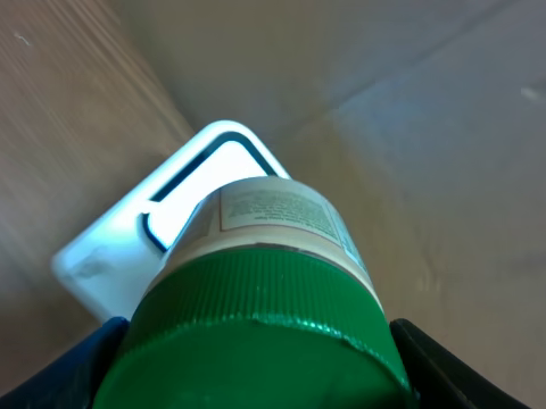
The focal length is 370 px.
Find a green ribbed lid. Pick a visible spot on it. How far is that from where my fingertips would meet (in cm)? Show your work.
Where the fingertips would meet: pixel (262, 338), depth ≈ 9.5 cm
Green ribbed lid: pixel (259, 333), depth ≈ 6.5 cm
Ahead = object depth - fingertip depth = 6.5 - 9.5 = -3.0 cm
Right of the fingertips ≈ 0.0 cm
Down from the fingertips ≈ -1.2 cm
Straight-line distance = sqrt(ahead^2 + right^2 + down^2) = sqrt((-3.0)^2 + 0.0^2 + (-1.2)^2) = 3.2 cm
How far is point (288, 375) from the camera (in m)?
0.068
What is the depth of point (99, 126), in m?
0.258
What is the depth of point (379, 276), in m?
0.282
